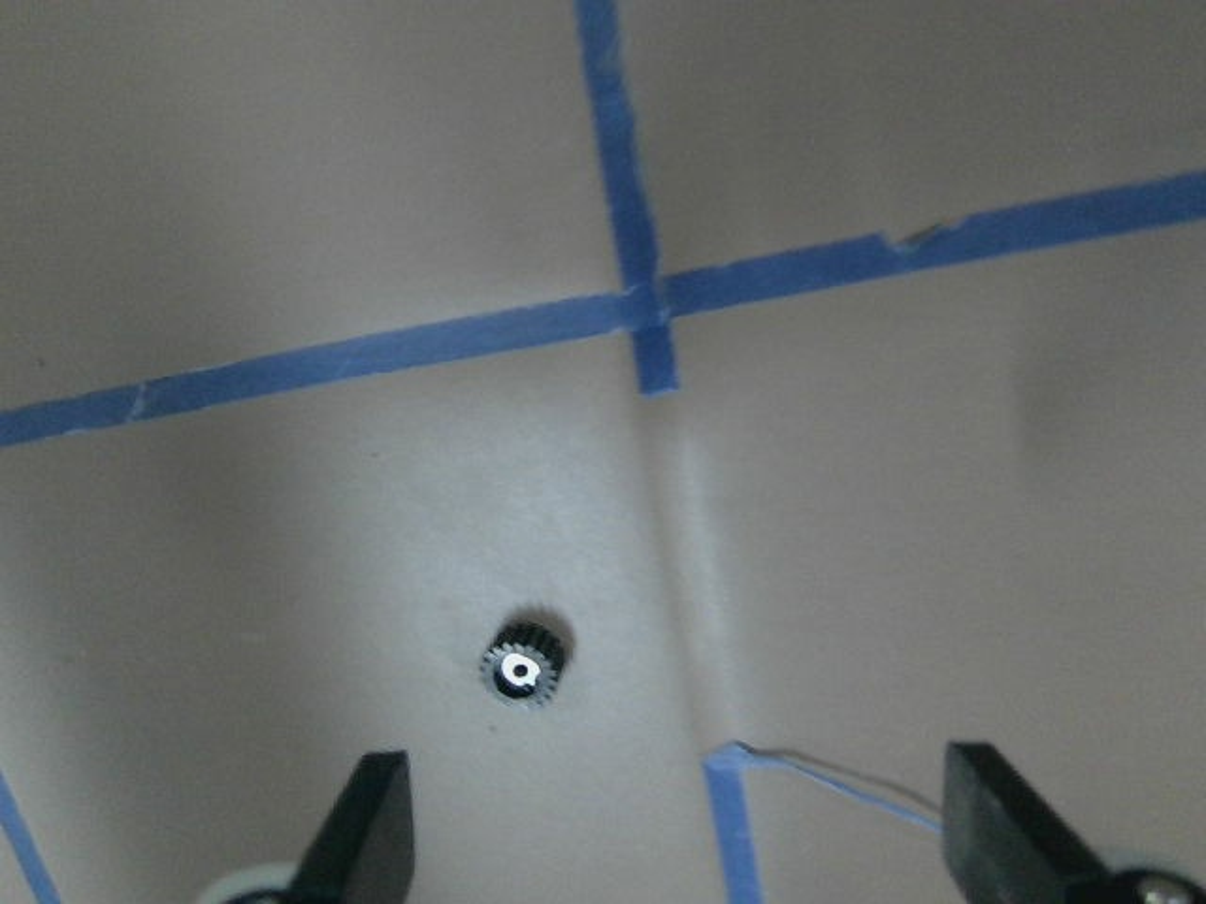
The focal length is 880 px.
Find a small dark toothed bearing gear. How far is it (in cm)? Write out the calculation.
Location: (524, 658)
Opposite edges: (487, 651), (558, 676)
Span in the image = √((558 - 487)² + (676 - 651)²) = 75 px
Real span ≈ 2.0 cm
Depth = focal length × real span / span in the image = 880 × 2.0 / 75 = 23.5 cm
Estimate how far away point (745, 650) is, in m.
0.231
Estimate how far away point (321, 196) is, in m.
0.211
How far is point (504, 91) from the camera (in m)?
0.197
